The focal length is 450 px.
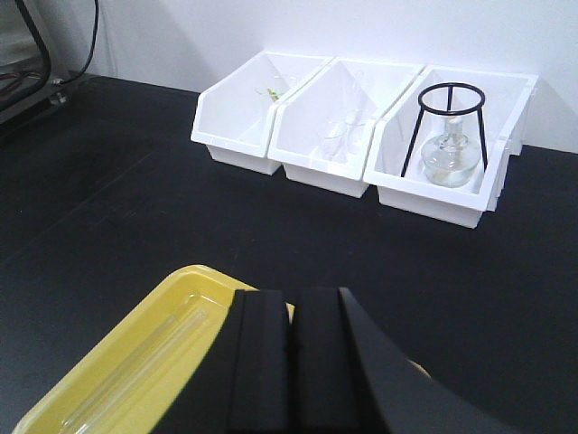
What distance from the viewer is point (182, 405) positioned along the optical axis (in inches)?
2.93

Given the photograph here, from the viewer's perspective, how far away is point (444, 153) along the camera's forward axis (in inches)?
24.53

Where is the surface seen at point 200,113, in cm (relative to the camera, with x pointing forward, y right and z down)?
(74.9, -14.7, -14.9)

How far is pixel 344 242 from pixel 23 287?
0.448m

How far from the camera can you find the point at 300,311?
10.4 centimetres

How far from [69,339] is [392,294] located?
0.389 m

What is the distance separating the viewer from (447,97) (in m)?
0.622

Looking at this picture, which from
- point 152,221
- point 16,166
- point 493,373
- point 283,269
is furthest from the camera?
point 16,166

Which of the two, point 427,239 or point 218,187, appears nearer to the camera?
point 427,239

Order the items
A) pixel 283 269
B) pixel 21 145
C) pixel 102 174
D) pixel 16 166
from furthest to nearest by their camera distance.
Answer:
pixel 21 145 → pixel 16 166 → pixel 102 174 → pixel 283 269

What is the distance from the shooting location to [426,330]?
47.6cm

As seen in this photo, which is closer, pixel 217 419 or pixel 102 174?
pixel 217 419

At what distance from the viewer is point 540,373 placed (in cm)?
42.3

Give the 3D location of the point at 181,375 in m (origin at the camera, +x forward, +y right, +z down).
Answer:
(0.480, -0.115, 0.185)

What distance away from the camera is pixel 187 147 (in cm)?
85.1

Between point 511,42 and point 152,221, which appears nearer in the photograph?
point 511,42

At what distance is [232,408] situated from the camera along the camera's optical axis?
7.3cm

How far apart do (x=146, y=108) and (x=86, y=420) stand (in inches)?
28.10

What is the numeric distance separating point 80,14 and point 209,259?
82.4cm

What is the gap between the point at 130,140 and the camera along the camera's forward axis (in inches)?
35.79

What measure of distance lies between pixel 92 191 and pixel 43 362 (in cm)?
33.8

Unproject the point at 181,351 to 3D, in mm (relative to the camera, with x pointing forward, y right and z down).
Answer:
(503, -120, 167)

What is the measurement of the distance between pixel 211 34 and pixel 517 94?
581 mm
